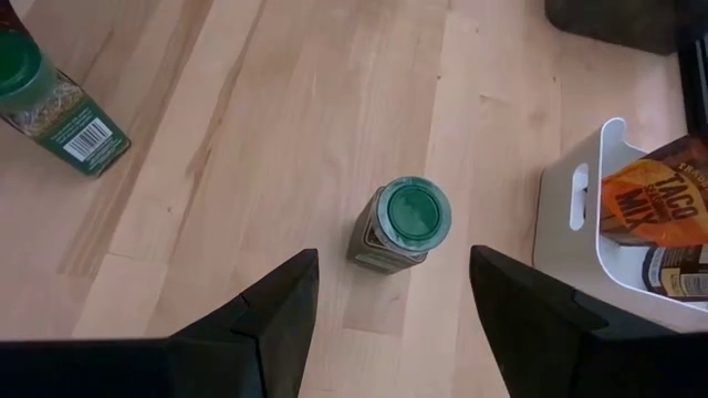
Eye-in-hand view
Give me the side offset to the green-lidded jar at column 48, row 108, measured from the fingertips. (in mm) 192 mm to the left
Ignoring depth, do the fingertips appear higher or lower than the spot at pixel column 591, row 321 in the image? higher
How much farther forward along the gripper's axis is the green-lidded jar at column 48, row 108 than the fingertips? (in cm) ~11.8 cm
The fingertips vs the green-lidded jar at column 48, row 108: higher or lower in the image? lower
